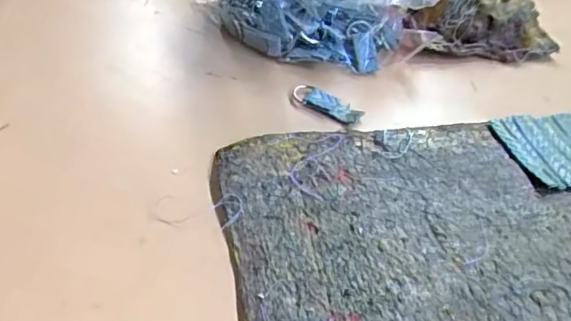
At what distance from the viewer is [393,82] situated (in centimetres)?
45.4

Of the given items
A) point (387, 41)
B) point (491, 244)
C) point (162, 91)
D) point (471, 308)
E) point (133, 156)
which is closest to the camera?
point (471, 308)

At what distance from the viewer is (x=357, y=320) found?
0.279 meters

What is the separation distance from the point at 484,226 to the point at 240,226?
0.527 ft

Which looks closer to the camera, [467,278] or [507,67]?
[467,278]

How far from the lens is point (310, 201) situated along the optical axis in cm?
33.8

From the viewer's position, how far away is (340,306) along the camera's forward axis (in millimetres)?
286

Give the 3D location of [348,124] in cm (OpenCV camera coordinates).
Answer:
(5.0, -2.8, 40.1)

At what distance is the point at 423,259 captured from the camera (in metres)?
0.313

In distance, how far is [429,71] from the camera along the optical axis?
0.469m

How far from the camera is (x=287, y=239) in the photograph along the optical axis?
316 mm

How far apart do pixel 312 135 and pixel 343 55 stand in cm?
11.2

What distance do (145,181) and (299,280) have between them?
0.411ft

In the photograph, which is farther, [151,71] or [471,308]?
[151,71]

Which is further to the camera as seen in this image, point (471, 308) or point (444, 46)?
point (444, 46)

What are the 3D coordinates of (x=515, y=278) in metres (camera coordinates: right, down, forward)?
(0.139, 0.071, 0.309)

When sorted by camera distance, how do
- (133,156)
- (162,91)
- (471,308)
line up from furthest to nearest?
(162,91)
(133,156)
(471,308)

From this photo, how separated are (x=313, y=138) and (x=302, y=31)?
0.122 metres

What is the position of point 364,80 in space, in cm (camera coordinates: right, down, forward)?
(7.0, -7.1, 45.1)

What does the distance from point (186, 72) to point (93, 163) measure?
0.393 ft

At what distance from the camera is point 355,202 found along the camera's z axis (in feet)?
1.117

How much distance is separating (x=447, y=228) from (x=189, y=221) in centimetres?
16.6

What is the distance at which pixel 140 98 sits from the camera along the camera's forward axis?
410 mm
